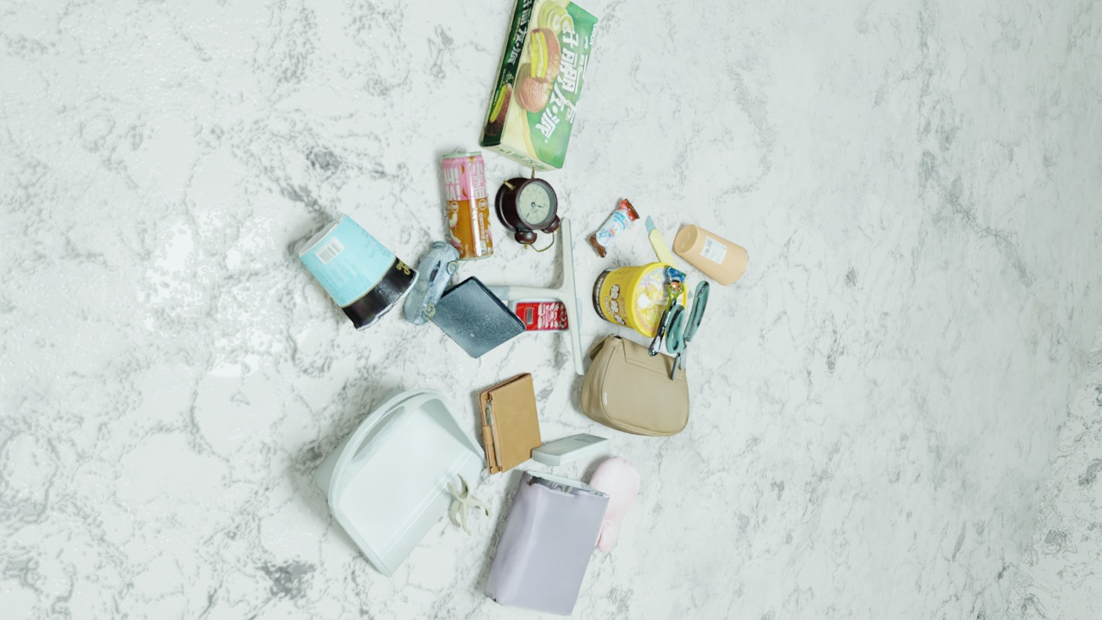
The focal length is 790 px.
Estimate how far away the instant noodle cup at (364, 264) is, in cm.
99.3
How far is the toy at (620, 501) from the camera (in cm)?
131.6
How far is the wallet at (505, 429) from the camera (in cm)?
119.3
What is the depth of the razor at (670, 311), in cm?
121.6
